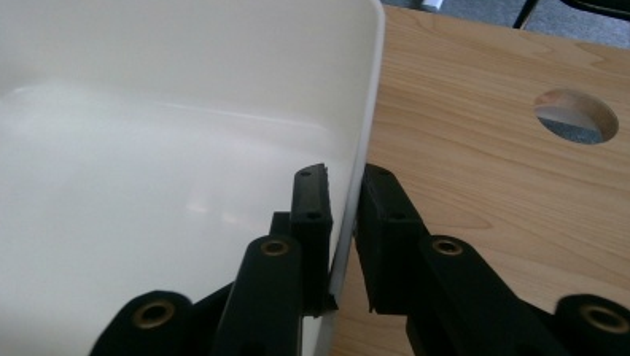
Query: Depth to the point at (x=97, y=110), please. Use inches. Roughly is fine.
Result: About 9 inches.
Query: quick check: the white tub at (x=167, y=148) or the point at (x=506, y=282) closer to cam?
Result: I'd say the point at (x=506, y=282).
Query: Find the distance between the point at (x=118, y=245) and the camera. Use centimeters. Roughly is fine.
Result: About 19 centimeters from the camera.
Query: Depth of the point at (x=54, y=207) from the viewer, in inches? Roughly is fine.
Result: It's about 8 inches away.
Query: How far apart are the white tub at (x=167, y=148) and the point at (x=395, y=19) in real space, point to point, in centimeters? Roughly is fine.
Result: Somewhere around 21 centimeters.
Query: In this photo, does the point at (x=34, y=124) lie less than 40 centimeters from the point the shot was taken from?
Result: yep
